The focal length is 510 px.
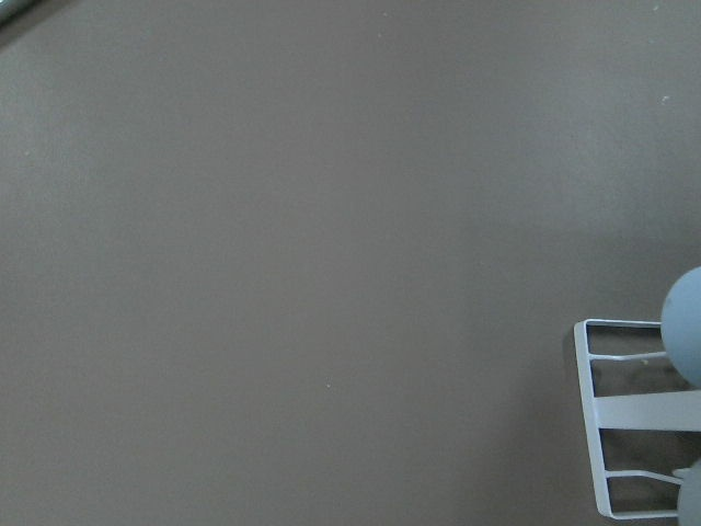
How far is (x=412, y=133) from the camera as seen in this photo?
0.412 metres

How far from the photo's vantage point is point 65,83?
0.388 m

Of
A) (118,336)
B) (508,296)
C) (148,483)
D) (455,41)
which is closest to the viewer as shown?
(148,483)

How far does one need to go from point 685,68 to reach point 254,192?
412 mm

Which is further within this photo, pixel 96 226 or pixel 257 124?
pixel 257 124

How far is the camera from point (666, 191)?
16.75 inches

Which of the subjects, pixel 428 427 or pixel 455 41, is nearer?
pixel 428 427

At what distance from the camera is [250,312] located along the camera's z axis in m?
0.354

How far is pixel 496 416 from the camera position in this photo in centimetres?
35.3

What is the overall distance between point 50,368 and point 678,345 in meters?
0.385

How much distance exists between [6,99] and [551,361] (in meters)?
0.447

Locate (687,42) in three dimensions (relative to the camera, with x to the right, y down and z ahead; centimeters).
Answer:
(31.8, -21.2, 47.9)

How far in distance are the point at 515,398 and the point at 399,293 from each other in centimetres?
11.0

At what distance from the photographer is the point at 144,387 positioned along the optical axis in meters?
0.331

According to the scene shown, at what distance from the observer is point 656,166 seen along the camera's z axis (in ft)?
1.416

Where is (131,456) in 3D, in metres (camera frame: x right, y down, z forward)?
(-0.137, 0.119, 0.319)

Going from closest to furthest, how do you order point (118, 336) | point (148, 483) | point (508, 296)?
point (148, 483) → point (118, 336) → point (508, 296)

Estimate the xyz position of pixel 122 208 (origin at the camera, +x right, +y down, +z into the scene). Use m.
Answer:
(-0.164, -0.041, 0.364)

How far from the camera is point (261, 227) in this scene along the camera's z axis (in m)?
0.373

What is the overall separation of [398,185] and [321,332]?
13.0 cm

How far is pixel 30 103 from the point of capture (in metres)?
0.379

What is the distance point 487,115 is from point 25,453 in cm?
41.2

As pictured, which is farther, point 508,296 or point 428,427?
point 508,296
